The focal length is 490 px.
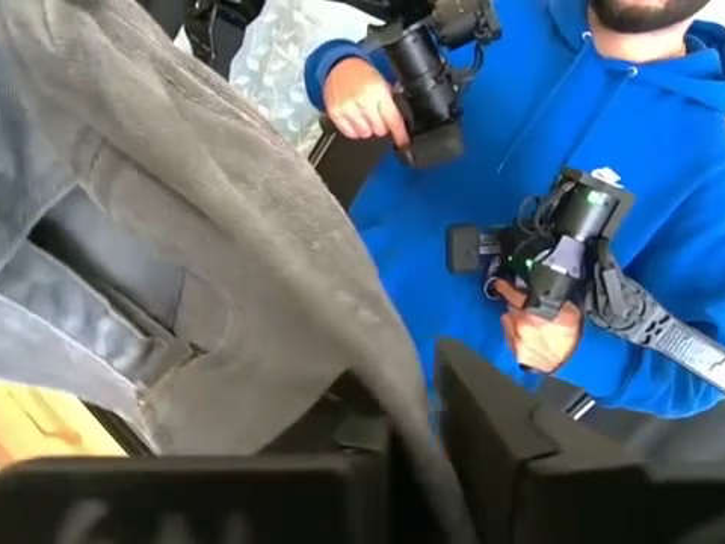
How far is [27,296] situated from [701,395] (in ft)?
2.20

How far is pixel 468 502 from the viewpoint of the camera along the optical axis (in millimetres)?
78

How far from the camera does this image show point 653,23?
59.2cm

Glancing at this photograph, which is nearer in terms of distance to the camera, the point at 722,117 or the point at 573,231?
the point at 573,231

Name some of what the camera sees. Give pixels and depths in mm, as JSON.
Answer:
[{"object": "blue hoodie", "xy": [621, 136], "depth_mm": 640}]

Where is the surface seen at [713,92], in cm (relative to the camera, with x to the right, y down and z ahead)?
(45.0, -22.9, 60.4)

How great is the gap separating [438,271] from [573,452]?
67.4 centimetres

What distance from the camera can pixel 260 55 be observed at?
232.8 cm

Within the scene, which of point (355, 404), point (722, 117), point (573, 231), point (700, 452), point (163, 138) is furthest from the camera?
point (700, 452)

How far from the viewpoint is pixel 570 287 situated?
20.26 inches

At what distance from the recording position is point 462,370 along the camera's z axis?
0.280 ft

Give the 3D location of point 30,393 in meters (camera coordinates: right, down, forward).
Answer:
(-0.327, 0.120, 0.492)

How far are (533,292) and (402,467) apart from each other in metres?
0.49

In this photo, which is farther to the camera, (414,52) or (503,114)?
(503,114)

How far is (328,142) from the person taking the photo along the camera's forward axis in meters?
2.25

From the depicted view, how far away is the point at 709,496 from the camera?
0.03 metres

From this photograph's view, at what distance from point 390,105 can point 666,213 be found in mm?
396

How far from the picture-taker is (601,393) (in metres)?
0.58
